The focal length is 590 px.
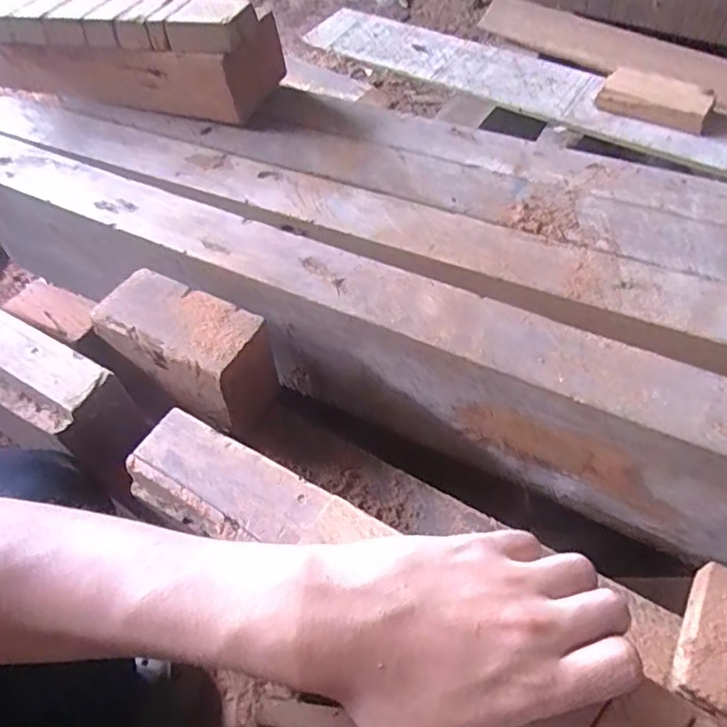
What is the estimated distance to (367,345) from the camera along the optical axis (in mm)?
405

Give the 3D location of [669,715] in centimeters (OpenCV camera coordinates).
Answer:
(11.7, 13.4, 22.5)

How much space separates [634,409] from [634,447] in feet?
0.096

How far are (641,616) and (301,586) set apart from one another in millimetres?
241

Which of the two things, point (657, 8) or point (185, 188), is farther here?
point (657, 8)

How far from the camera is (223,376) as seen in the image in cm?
38.5

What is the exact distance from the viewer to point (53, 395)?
0.367 m

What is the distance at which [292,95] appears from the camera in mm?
542

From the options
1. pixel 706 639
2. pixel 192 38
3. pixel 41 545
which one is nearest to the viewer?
pixel 41 545

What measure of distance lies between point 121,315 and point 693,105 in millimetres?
687

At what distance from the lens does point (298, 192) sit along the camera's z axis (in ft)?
1.513

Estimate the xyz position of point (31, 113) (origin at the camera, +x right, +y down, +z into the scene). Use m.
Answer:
(-0.324, -0.244, 0.575)

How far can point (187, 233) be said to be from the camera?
452 mm

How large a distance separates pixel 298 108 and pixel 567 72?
1.492 ft

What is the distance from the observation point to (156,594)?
0.762 feet

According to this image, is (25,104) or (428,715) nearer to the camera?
(428,715)

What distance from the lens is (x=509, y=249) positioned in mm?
410

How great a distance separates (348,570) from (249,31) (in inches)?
17.67

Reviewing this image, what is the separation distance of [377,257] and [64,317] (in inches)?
9.29

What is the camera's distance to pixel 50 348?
1.303 feet

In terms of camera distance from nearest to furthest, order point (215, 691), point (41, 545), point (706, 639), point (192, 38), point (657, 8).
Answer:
1. point (41, 545)
2. point (706, 639)
3. point (192, 38)
4. point (215, 691)
5. point (657, 8)

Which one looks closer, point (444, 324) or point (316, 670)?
point (316, 670)

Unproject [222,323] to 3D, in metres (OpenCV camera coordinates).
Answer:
(-0.097, -0.027, 0.407)
